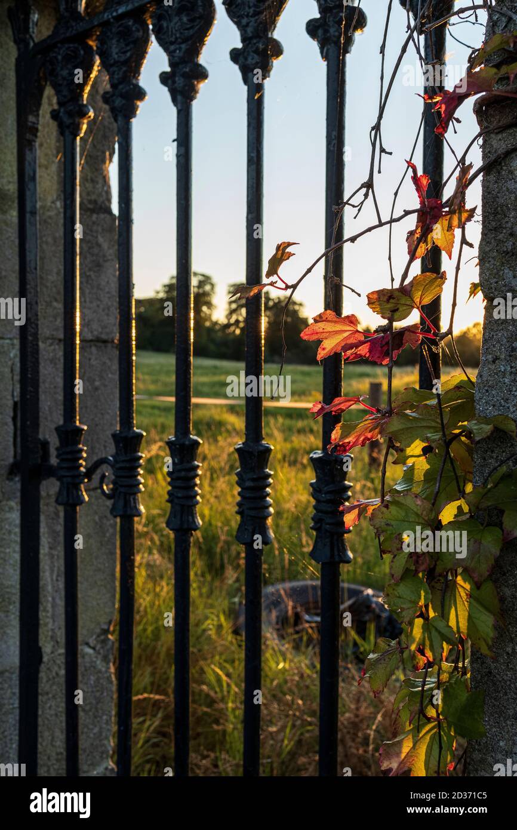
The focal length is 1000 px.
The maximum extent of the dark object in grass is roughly 62 centimetres.
